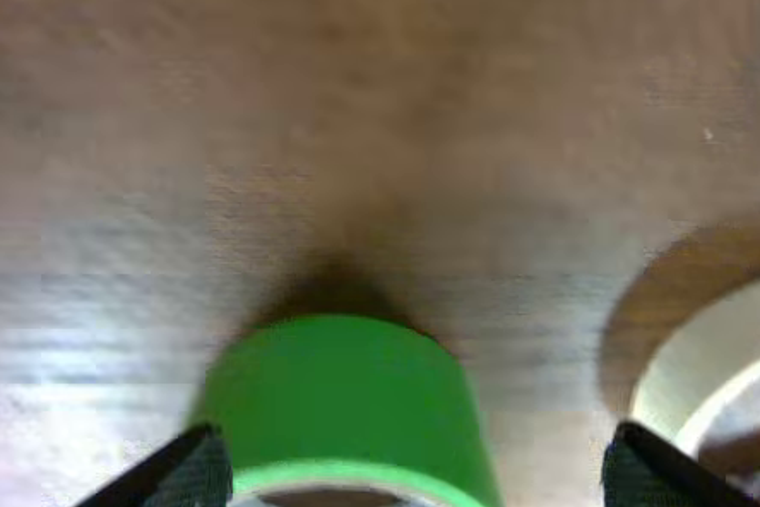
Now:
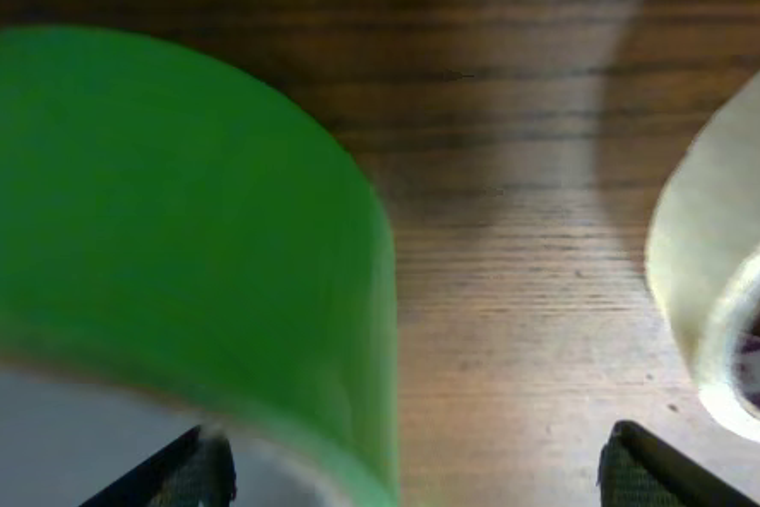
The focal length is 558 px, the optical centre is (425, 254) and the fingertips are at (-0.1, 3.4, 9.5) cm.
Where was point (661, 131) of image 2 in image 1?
[633, 355]
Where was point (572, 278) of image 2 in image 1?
[588, 437]
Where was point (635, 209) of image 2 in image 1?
[620, 397]
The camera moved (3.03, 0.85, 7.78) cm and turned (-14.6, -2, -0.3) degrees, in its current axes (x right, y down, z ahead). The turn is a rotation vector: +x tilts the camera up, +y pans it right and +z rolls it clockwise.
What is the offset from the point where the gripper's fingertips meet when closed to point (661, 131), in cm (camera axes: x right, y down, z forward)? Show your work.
Same point in image 1: (633, 355)
Lens distortion: small
With the camera's turn undone = (633, 355) rotated by (14.6, 2, 0.3) degrees = (652, 213)
Parallax in y = 213 - 131 = 82 px
Pixels from centre = 213 - 254 = -41 px
Depth = (focal length · move down - pixels from centre · move ahead) / parallax = (558 · 0.85 - (-41) · 7.78) / 82 = (474.3 - (-318.98)) / 82 = 793.28 / 82 = 9.7 cm
Right of the camera = (x - centre x) · depth / focal length = (661 - 425) · 9.7 / 558 = 4.1 cm
Down from the camera = (y - centre y) · depth / focal length = (131 - 254) · 9.7 / 558 = -2.1 cm
From the fingertips = (right, down, depth) - fingertips = (4.1, -2.1, 9.7) - (-0.1, 3.4, 9.5) = (4.2, -5.5, 0.2) cm
Between the fingers? no
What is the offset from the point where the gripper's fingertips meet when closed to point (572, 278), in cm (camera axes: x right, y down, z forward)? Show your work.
Same point in image 1: (588, 437)
Lens distortion: small, but there's too little parallax to triangulate reliably
Depth by eye ≈ 11.4 cm
Right of the camera = (x - centre x) · depth / focal length = (572 - 425) · 11.4 / 558 = 3.0 cm
Down from the camera = (y - centre y) · depth / focal length = (278 - 254) · 11.4 / 558 = 0.5 cm
From the fingertips = (right, down, depth) - fingertips = (3.0, 0.5, 11.4) - (-0.1, 3.4, 9.5) = (3.1, -2.9, 1.9) cm
Between the fingers? no
